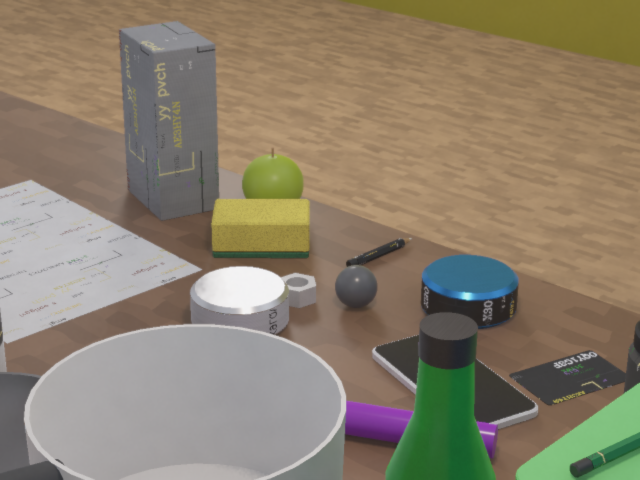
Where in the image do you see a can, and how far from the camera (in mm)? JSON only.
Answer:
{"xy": [241, 300], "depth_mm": 1152}

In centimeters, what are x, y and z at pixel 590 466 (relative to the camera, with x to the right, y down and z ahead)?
(15.3, 12.8, 77.5)

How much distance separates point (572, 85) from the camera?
12.404ft

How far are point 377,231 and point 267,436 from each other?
438mm

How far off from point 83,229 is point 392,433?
1.590 ft

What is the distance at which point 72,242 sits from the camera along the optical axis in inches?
52.60

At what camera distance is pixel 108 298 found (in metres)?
1.23

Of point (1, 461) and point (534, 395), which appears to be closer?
point (1, 461)

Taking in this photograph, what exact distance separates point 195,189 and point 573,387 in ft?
1.55

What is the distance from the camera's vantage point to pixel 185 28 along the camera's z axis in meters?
1.39

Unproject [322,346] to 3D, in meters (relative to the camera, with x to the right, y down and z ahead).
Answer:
(0.002, 0.090, 1.152)

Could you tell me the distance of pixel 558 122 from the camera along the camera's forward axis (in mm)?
3509

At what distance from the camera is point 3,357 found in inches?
42.47

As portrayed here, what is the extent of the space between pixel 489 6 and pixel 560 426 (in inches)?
129.53

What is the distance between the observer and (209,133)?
1.37 m

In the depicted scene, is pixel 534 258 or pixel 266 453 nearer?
pixel 266 453

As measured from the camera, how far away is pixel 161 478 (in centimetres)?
97.0

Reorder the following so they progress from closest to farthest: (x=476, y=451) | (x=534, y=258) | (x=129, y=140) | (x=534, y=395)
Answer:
(x=476, y=451) → (x=534, y=395) → (x=129, y=140) → (x=534, y=258)
